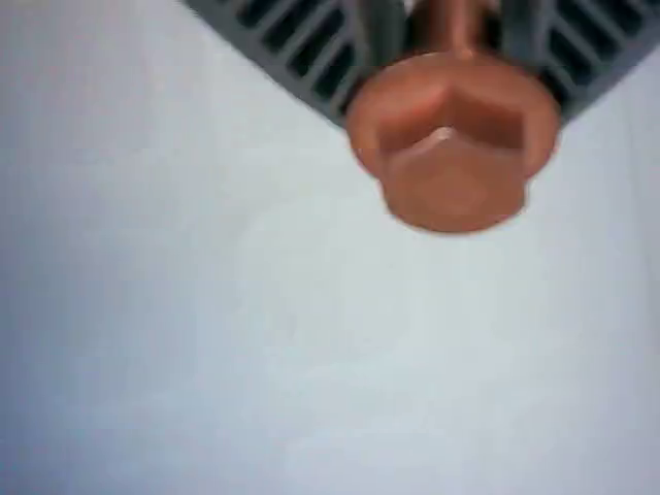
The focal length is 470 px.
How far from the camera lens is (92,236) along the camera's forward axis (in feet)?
1.06

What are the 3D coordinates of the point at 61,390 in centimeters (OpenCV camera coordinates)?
(-17.5, 10.1, 32.0)

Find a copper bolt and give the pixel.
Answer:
[452,144]

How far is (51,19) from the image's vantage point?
33.4cm

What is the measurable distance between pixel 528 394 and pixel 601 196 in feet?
0.43

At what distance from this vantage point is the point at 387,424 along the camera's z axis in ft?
0.98

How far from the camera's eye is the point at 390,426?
0.984ft

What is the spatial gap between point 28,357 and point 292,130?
0.782ft

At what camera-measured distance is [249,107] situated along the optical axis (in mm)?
320

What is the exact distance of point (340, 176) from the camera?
0.31m

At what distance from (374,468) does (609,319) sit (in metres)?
0.17

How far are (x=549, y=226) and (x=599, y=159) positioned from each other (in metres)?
0.05

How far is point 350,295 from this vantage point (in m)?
0.31

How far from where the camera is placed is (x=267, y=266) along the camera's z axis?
0.31 metres

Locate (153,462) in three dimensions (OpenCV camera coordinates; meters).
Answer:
(-0.110, 0.146, 0.312)
